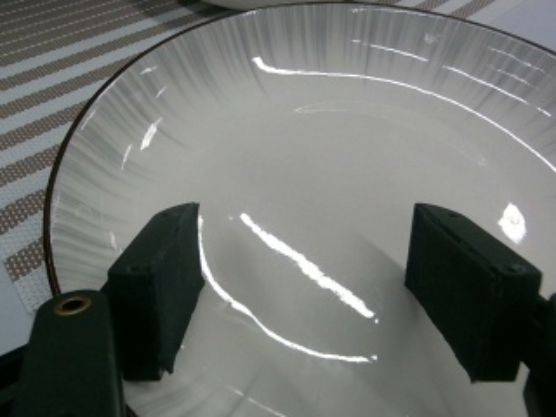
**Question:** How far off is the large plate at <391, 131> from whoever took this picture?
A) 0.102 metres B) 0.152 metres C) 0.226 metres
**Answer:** B) 0.152 metres

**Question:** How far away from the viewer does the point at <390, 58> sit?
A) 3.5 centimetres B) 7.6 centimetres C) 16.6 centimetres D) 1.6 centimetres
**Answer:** C) 16.6 centimetres

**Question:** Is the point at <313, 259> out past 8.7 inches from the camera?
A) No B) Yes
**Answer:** A) No

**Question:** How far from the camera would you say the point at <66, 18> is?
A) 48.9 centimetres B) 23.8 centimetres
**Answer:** B) 23.8 centimetres

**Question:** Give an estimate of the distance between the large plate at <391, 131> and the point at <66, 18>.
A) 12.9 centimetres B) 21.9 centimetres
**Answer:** B) 21.9 centimetres

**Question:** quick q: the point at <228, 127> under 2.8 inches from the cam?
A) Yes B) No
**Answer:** B) No

